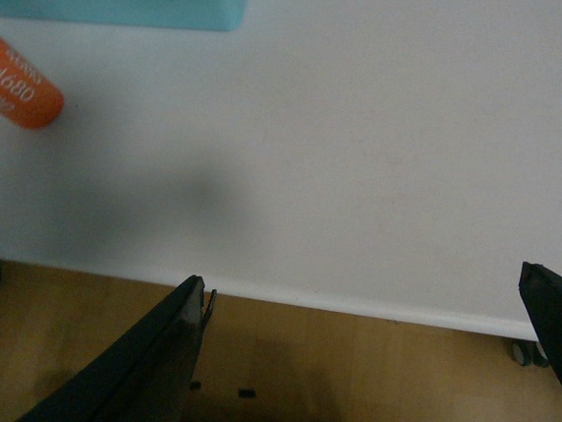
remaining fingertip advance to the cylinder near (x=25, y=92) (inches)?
Looks like 8.7 inches.

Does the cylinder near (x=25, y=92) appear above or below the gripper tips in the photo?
In the photo, the cylinder near (x=25, y=92) is above the gripper tips.

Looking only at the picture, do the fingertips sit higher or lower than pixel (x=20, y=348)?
In the picture, the fingertips appear higher than pixel (x=20, y=348).

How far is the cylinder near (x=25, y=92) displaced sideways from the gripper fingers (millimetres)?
Looks like 233 millimetres left.

